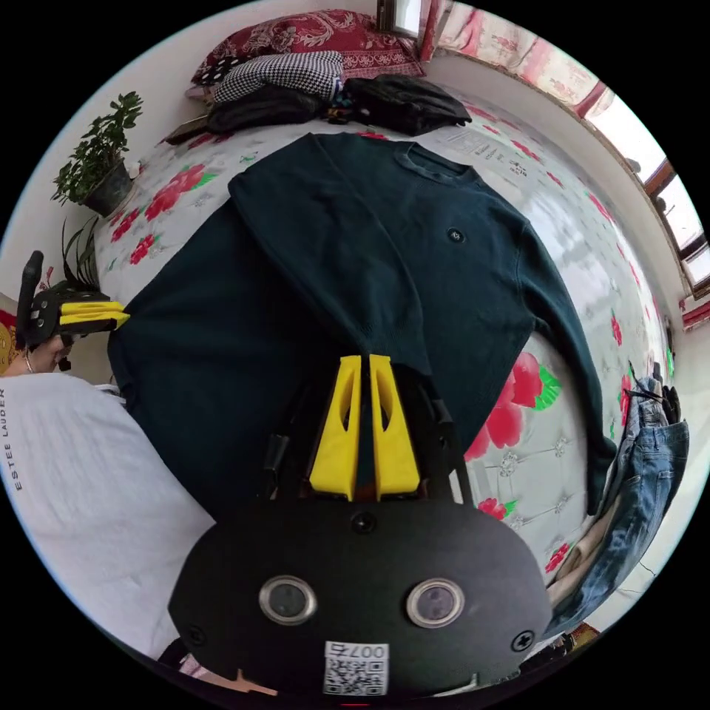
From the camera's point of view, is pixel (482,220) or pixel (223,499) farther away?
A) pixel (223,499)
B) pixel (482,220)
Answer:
B) pixel (482,220)
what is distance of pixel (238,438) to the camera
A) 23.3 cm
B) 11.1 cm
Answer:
A) 23.3 cm
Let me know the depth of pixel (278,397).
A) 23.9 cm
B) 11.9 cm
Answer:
A) 23.9 cm
